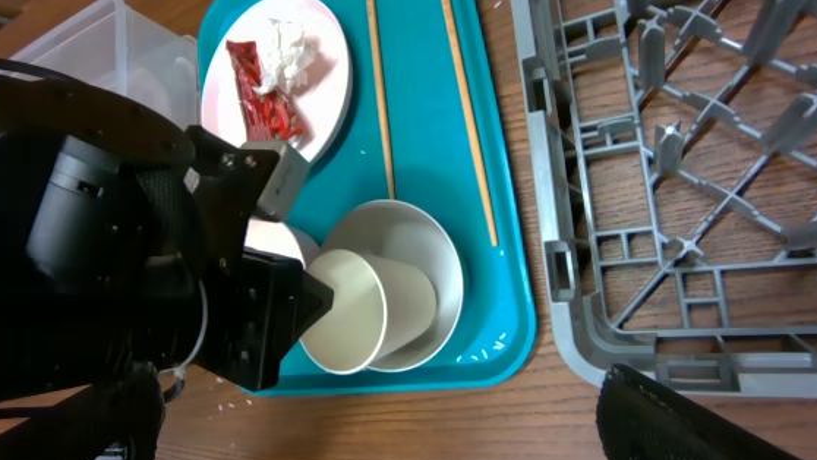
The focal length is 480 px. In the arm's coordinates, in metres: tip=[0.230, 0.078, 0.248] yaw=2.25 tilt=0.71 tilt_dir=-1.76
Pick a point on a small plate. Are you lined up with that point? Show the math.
Small plate: at (321, 98)
Going straight down, the gripper lands at: (566, 301)
Offset right in the picture ≈ -0.204 m
Offset up in the picture ≈ 0.171 m
Picture right, in the arm's axes = (cos(yaw), sin(yaw)) = (cos(2.25), sin(2.25)) = (-0.628, 0.778)
Picture up, in the arm's axes = (-sin(yaw), cos(yaw)) = (-0.778, -0.628)
Move = offset right · picture right + offset up · picture up = -0.204 · (-0.628, 0.778) + 0.171 · (-0.778, -0.628) = (-0.005, -0.266) m
Target = tip + move = (0.230, 0.078) + (-0.005, -0.266) = (0.225, -0.188) m
Distance to move = √((-0.005)² + (-0.266)²) = 0.266 m
Lined up (within 0.02 m)? 0.266 ≥ 0.02, so no
